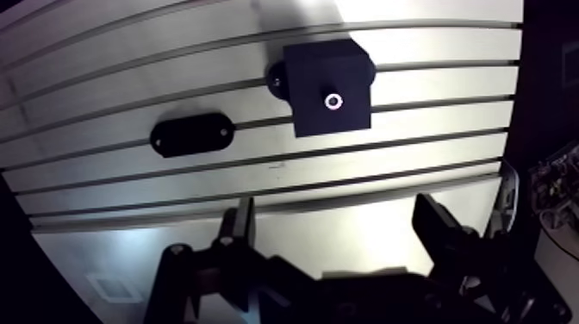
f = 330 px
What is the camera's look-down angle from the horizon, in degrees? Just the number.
57
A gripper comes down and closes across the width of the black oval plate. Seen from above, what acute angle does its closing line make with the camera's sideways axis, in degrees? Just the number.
89
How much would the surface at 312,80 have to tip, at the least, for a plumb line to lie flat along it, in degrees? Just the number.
89
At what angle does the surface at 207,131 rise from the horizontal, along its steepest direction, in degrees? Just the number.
27
